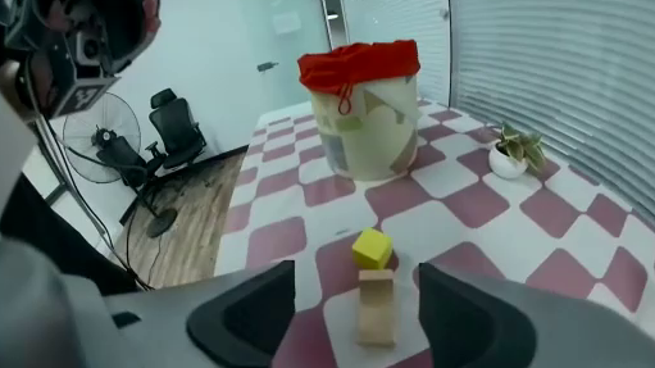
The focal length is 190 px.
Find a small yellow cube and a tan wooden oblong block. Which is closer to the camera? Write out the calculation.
Small yellow cube: at (372, 248), depth ≈ 17.7 cm
Tan wooden oblong block: at (378, 310), depth ≈ 13.5 cm
Compare the depths: 13.5 < 17.7
Closer to the camera: tan wooden oblong block
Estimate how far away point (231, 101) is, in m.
2.095
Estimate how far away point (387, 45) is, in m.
0.205
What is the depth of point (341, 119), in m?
0.255
